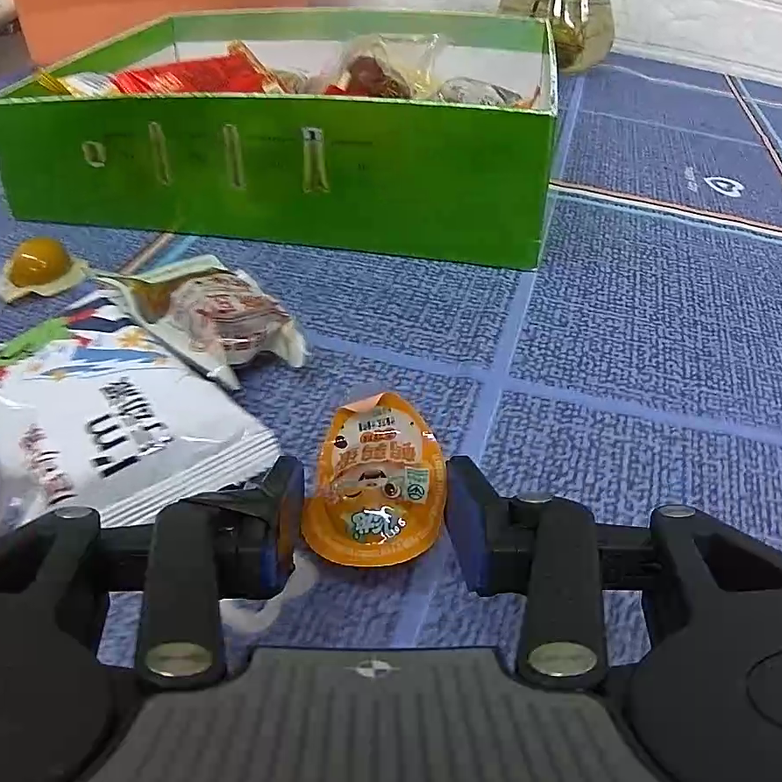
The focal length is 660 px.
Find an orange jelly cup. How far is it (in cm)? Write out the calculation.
Pixel: (377, 485)
Opposite edges: (363, 568), (396, 393)
Size in the image = √((396 − 363)² + (568 − 393)²) = 178 px
True size ≈ 4.0 cm
Depth = focal length × true size ÷ size in the image = 660 × 4.0 ÷ 178 = 14.8 cm
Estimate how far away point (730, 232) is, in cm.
30.1
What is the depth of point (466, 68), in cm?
42.4
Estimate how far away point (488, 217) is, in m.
0.26
